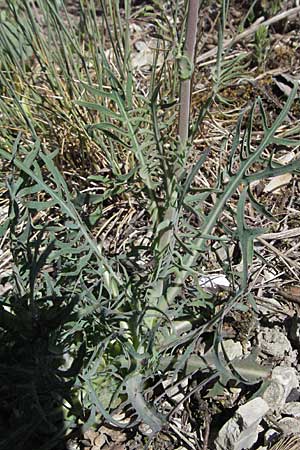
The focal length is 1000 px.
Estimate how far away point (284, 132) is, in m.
1.129
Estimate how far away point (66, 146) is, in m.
1.126
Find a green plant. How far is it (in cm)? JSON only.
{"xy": [261, 46], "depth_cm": 123.2}
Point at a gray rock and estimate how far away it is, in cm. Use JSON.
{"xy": [274, 343], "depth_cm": 97.1}
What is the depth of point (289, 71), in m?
1.230
